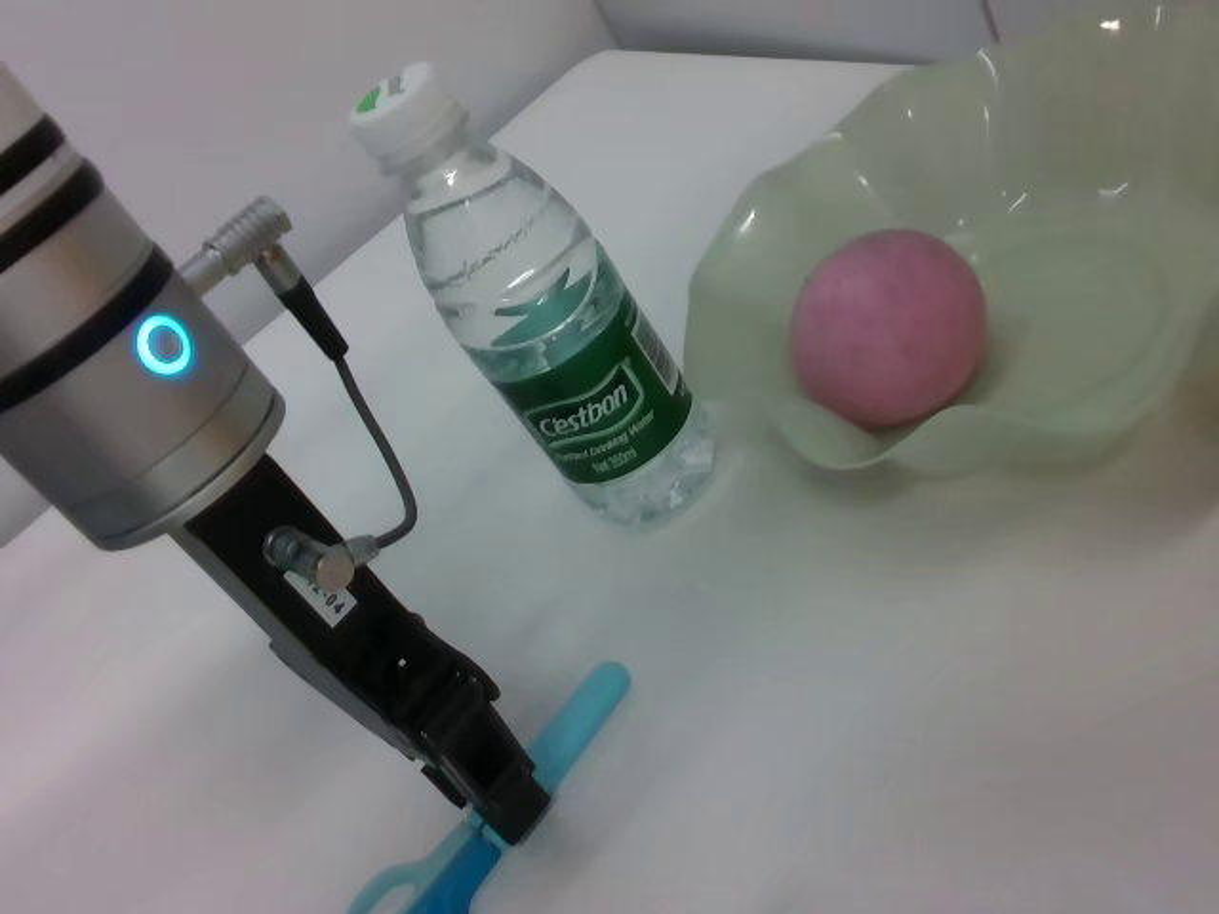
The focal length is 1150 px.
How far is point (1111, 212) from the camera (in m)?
0.42
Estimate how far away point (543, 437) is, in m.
0.41
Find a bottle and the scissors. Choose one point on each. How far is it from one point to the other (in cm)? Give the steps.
Bottle: pixel (536, 303), depth ≈ 37.1 cm
Scissors: pixel (446, 880), depth ≈ 35.6 cm
Difference across the image ≈ 18.1 cm
Depth difference = 37.1 − 35.6 = 1.5 cm
Total distance = √(difference across the image² + depth difference²) = √(18.1² + 1.5²) = 18.2 cm
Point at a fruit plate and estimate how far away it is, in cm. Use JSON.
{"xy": [1056, 153], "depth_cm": 43.2}
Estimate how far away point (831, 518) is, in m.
0.39
